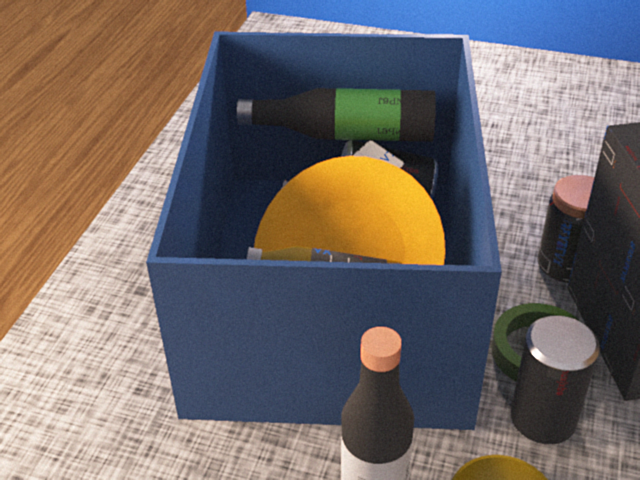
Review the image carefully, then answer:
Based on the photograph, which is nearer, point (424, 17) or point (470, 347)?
point (470, 347)

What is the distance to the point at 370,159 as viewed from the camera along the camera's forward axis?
2.961ft

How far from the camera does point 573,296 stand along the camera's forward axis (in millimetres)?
1004

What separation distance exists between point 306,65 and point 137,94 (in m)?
1.84

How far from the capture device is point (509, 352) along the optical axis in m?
0.92

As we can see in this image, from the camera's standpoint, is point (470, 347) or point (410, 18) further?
point (410, 18)

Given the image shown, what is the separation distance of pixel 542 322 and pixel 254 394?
0.28m

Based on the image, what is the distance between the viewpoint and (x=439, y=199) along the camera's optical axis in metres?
1.14

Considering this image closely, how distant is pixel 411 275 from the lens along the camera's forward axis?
737 millimetres

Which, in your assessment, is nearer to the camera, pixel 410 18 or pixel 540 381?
pixel 540 381

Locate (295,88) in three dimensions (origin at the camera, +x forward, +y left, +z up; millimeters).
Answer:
(1080, 30, 187)

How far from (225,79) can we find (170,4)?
2316mm

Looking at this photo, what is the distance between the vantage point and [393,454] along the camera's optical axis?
71.0 cm

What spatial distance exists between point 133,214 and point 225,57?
0.786ft

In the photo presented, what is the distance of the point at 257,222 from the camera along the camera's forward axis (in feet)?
3.65

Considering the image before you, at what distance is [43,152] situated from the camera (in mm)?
2567

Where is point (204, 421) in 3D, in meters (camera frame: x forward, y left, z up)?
(0.889, 0.117, -0.184)

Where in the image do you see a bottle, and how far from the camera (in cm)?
(348, 114), 100.8 cm
